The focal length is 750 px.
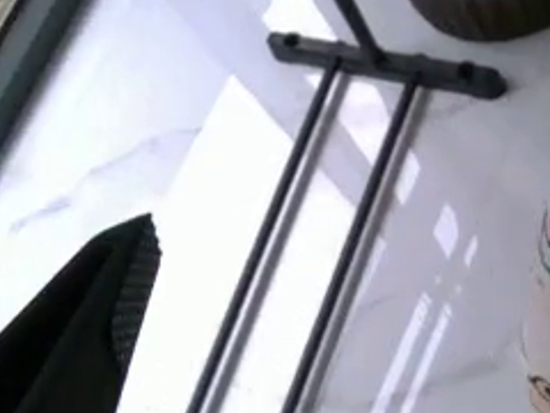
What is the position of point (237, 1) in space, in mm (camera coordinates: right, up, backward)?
(-63, 368, -1383)

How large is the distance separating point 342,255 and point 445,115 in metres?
0.271

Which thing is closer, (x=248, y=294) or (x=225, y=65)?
(x=248, y=294)

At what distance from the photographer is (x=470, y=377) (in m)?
0.962

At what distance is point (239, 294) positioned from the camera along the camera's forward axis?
112.6cm

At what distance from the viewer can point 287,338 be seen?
1.087m

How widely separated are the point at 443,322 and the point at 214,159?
1.571ft

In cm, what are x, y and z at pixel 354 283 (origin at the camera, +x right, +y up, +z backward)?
(11.6, -11.1, -108.1)

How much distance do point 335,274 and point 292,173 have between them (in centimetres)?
18.6

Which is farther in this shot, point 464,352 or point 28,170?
point 28,170

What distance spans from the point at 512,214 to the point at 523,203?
0.076 ft

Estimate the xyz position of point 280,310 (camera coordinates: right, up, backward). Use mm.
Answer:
(10, -154, -1111)

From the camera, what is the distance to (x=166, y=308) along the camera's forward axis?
1177 mm

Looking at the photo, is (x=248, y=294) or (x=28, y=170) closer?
(x=248, y=294)

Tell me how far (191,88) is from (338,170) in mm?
332

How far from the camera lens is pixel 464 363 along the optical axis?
975 mm

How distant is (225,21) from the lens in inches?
54.03

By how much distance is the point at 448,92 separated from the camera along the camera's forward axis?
1.147 meters

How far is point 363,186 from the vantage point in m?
1.139

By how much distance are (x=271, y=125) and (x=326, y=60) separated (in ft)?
0.451

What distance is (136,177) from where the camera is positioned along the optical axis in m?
1.304
